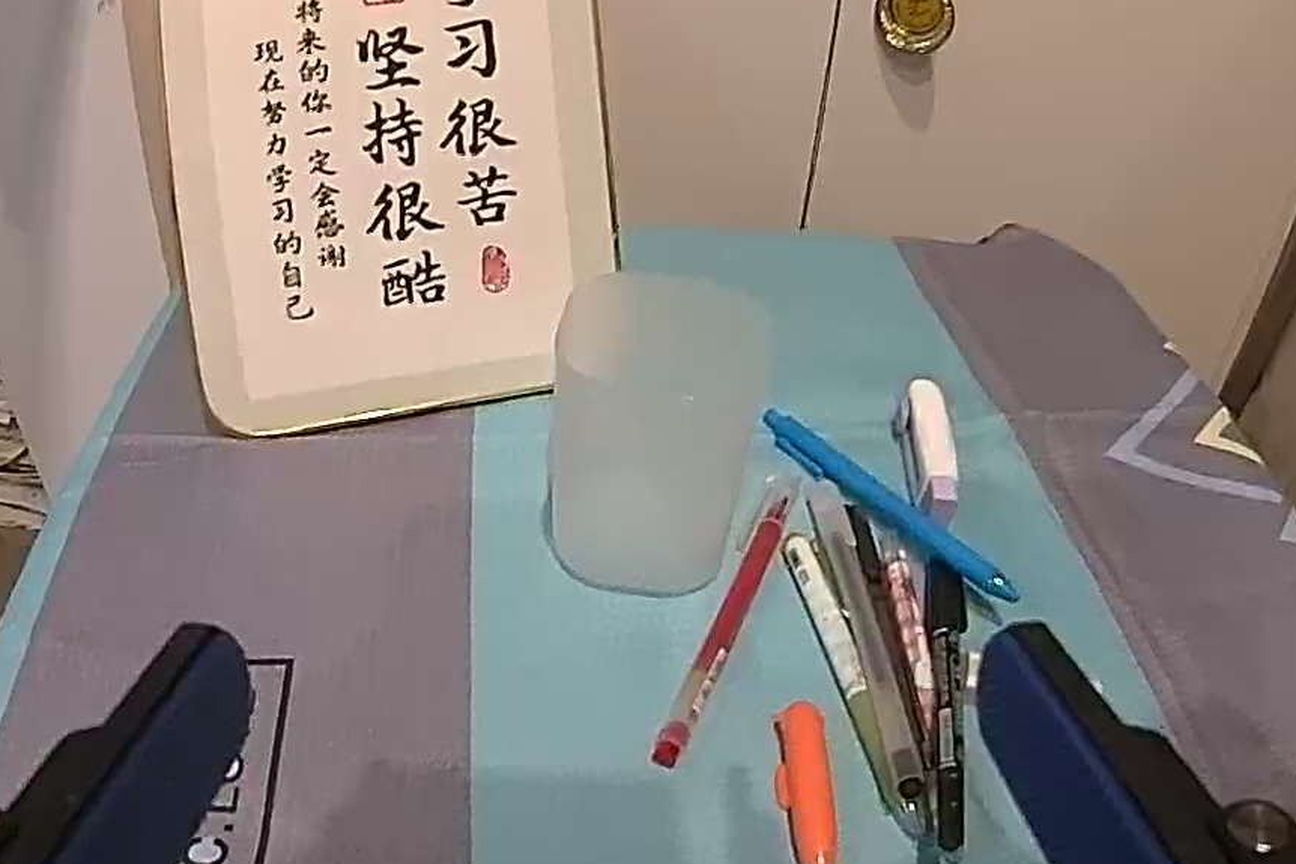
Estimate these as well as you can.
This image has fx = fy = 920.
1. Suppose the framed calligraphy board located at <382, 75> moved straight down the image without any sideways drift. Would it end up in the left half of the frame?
Yes.
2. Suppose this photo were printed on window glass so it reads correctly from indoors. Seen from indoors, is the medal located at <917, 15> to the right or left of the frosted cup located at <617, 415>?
Right.
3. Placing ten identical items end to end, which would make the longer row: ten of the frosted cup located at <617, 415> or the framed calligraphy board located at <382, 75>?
The framed calligraphy board.
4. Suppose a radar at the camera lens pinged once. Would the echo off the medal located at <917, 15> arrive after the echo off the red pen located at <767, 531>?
Yes.
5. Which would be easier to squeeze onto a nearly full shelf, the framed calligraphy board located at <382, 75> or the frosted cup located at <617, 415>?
The frosted cup.
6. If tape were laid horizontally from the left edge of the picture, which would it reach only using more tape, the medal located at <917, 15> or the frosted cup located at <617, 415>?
The medal.
